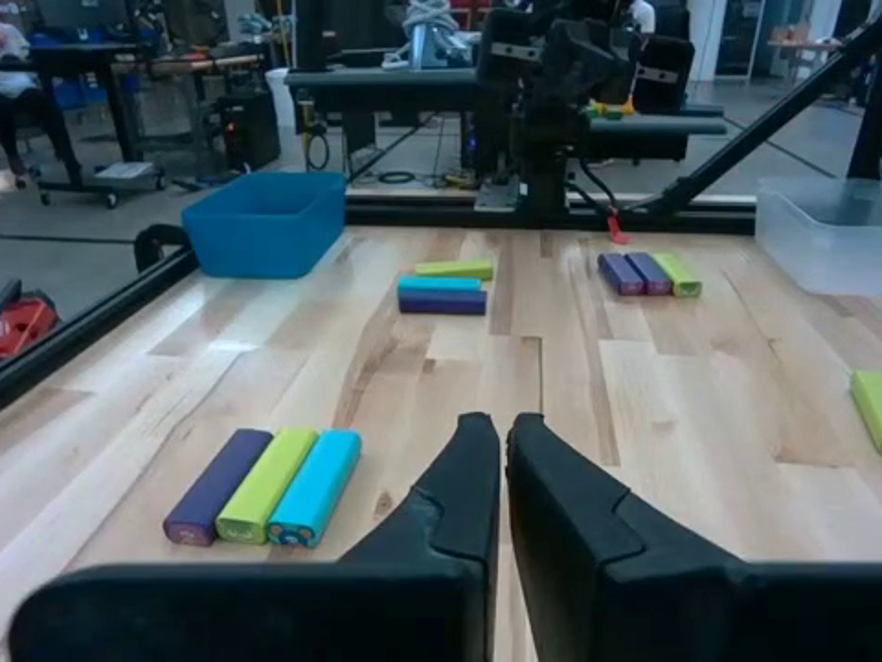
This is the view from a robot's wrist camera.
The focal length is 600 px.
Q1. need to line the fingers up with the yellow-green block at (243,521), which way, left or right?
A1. Left, no doubt.

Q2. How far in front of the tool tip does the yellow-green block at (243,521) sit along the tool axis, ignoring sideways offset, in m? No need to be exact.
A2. 0.14 m.

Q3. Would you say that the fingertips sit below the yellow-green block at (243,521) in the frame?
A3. No.

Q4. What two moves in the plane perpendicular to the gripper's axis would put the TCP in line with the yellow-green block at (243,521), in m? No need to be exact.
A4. Go 0.11 m left and 0.13 m down.

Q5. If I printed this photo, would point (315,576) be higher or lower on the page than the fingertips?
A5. Point (315,576) is lower in the photo.

